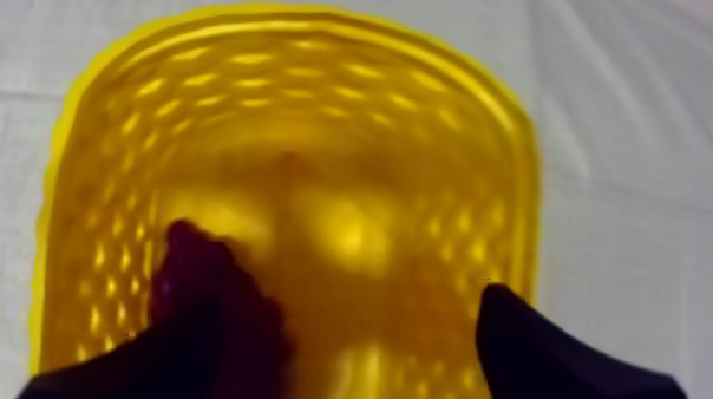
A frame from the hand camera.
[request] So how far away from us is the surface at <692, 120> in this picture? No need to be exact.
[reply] Somewhere near 0.32 m.
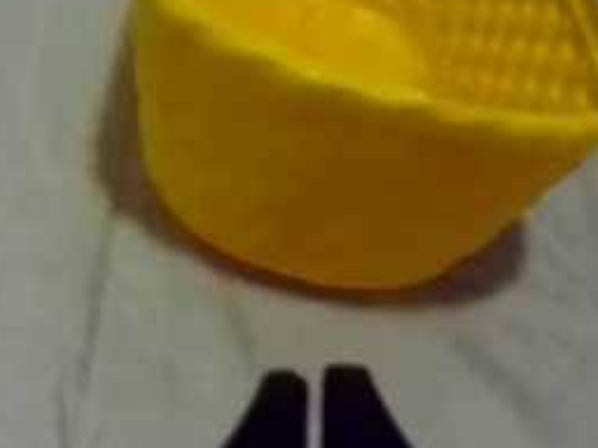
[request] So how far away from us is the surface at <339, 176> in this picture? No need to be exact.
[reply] Somewhere near 0.28 m.
